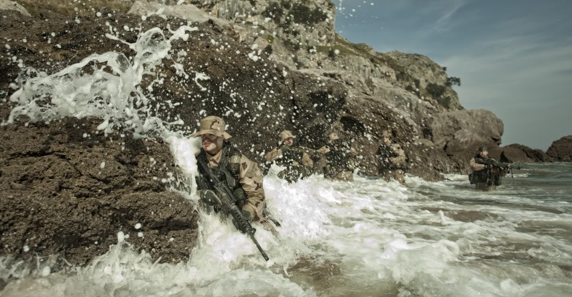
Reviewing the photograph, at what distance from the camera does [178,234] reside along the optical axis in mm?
3375

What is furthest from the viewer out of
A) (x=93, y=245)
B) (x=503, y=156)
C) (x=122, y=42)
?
(x=503, y=156)

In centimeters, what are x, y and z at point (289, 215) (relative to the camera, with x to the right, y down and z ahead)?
(5, 108, 523)

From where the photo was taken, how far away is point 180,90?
536cm

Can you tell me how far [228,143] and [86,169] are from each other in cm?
162

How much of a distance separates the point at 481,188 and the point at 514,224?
538cm

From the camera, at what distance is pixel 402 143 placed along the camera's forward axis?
14.7 m

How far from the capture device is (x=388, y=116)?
1455 cm

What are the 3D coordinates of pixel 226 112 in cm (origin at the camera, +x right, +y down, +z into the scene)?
(-122, -73, 673)

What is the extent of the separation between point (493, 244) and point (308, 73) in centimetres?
837

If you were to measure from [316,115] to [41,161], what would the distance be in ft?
28.9

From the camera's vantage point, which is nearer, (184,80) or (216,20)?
(184,80)

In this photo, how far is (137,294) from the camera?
8.86ft

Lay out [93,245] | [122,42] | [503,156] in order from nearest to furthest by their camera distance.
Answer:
[93,245]
[122,42]
[503,156]

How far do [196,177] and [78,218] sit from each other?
1.33 metres

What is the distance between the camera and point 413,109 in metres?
25.2

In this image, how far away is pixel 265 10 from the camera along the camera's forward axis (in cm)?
4522

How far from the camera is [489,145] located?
22.1 metres

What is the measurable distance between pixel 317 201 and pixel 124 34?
4.68 metres

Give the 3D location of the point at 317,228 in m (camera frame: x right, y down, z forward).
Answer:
(0.48, 1.24, 5.02)

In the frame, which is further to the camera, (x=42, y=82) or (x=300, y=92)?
(x=300, y=92)

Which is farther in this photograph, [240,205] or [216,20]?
[216,20]

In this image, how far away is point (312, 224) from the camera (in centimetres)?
516
